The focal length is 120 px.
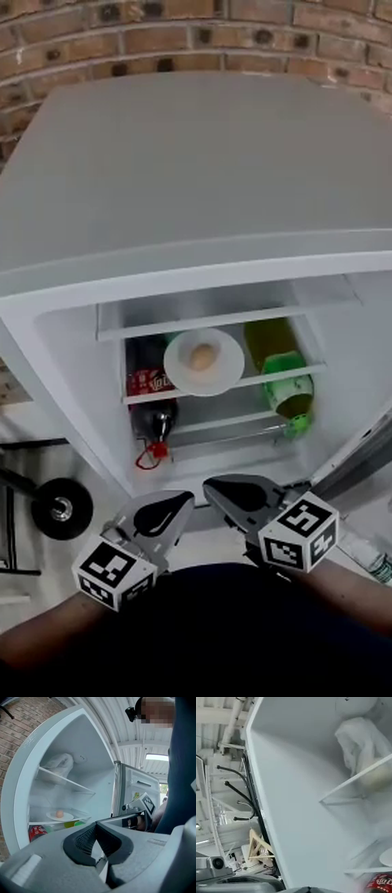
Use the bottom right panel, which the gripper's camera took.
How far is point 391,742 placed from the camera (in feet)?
1.27

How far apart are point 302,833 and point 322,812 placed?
92mm

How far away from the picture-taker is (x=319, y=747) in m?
0.43

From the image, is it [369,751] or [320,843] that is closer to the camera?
[320,843]

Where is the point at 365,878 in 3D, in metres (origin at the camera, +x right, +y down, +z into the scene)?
(0.217, 0.247, 0.273)

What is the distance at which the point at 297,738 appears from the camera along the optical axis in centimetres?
37.6

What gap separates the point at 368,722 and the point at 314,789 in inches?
9.40

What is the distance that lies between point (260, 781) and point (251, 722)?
16.6 cm

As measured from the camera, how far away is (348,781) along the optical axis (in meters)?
0.24

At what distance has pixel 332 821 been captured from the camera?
1.034ft

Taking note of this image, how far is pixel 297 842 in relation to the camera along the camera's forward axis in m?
0.24

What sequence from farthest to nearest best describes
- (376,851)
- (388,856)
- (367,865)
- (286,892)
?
(376,851), (367,865), (388,856), (286,892)

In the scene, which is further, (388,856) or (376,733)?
(376,733)

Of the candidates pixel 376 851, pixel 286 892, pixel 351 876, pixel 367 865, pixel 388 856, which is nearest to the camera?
pixel 286 892

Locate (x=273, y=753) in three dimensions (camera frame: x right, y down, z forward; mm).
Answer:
(-53, -107, 327)

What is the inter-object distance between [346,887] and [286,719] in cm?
46.1

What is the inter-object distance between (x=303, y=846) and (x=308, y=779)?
0.602ft

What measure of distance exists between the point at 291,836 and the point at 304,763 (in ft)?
0.73

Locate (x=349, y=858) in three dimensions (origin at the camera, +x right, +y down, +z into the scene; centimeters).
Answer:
(15.5, 17.1, 28.4)

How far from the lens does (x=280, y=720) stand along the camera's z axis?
0.32m

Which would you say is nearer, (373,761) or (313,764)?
(373,761)

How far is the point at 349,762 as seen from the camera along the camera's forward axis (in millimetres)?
373

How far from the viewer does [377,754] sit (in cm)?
29.4
